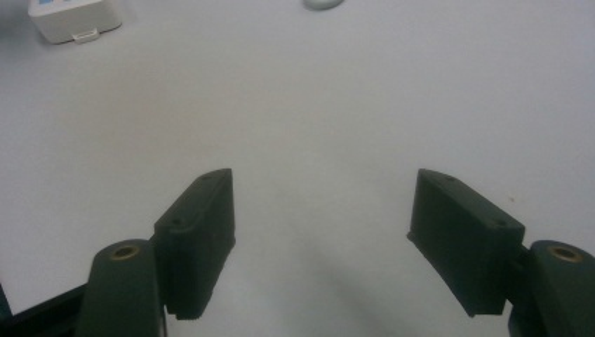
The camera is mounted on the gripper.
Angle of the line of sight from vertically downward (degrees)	36
